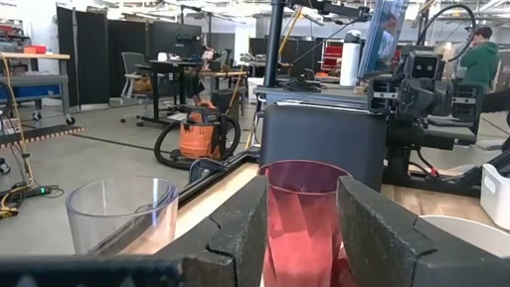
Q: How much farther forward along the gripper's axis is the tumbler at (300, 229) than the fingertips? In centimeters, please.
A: 13.0 centimeters
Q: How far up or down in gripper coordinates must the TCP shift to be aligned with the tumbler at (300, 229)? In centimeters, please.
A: down 11.3 centimeters
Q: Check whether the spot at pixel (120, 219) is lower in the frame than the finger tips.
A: yes
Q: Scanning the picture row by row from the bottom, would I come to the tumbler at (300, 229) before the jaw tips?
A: yes
